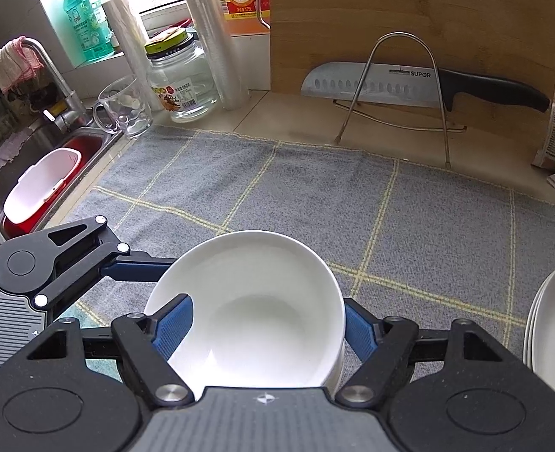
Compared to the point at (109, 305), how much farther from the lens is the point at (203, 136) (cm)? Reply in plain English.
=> My estimate is 15.6 centimetres.
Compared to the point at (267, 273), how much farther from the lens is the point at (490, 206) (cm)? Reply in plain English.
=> My estimate is 12.5 centimetres.
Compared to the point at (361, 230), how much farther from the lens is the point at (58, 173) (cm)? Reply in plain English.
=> My estimate is 28.8 centimetres.
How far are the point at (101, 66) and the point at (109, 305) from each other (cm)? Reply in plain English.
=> Around 64.5 centimetres, point to point.
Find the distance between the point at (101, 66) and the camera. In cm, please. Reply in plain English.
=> It's 63.1 centimetres away.
